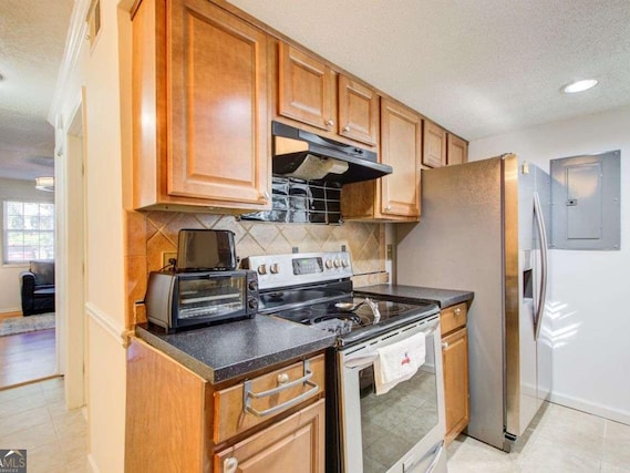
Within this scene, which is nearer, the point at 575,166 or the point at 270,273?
the point at 270,273

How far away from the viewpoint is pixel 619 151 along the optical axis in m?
2.31

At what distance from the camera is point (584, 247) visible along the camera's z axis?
8.04ft

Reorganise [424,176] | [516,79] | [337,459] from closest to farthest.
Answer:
[337,459] < [516,79] < [424,176]

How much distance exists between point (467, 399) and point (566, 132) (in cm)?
213

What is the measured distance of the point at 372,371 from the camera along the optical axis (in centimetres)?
129

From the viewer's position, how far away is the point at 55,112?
2.71m

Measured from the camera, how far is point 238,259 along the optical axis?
1608 mm

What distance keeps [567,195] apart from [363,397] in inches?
93.2

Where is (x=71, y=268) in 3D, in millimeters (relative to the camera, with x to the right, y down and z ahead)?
(-1867, 245, 2442)

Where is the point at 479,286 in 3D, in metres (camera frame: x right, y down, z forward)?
(1.04, 0.31, 2.06)

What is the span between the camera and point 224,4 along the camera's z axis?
1276 mm

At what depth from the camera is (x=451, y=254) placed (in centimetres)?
221

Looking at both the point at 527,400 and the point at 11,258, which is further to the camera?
the point at 11,258

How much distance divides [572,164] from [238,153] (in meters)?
2.58

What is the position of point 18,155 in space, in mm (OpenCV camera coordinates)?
(-3912, -1065, 4190)

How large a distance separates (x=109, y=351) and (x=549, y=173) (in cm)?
319

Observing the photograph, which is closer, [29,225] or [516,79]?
[516,79]

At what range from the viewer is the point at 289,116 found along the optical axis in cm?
152

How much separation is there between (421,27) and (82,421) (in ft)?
10.6

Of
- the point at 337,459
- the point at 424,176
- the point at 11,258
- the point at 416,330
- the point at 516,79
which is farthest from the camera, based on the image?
the point at 11,258

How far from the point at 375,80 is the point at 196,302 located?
1.59 m

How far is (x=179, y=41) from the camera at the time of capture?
1.15 m
